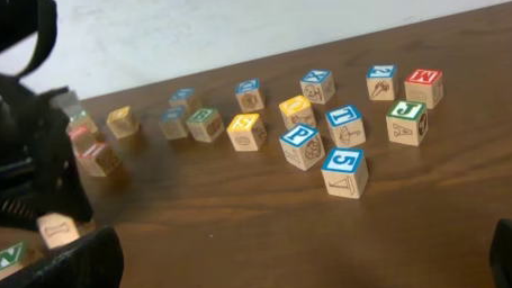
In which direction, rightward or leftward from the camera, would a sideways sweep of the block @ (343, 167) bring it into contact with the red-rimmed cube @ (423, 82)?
rightward

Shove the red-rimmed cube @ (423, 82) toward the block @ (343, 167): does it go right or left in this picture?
left

